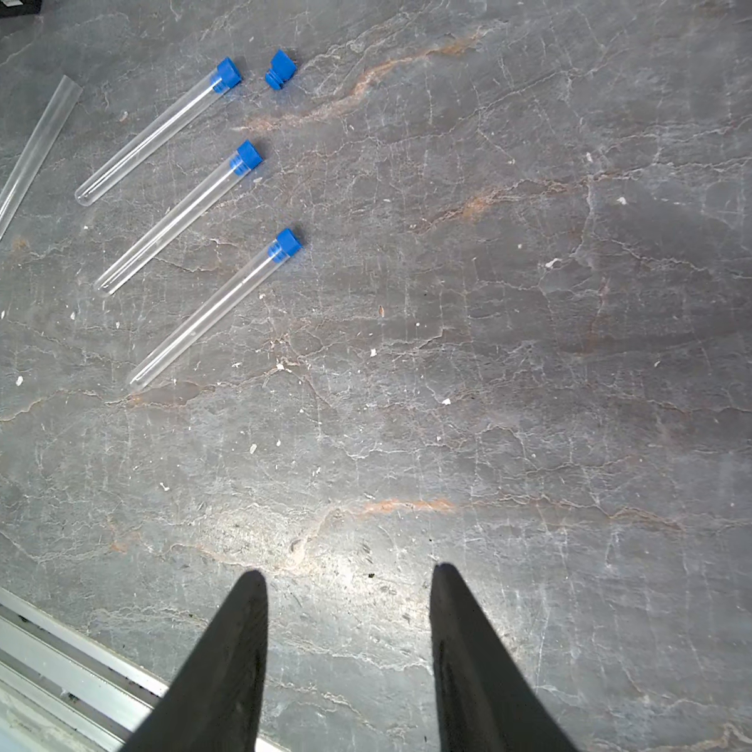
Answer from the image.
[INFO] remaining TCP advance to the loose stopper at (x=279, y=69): 28.7 centimetres
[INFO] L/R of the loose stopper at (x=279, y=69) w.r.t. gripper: left
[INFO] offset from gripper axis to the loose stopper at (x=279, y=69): left: 4.8 centimetres and up: 12.8 centimetres
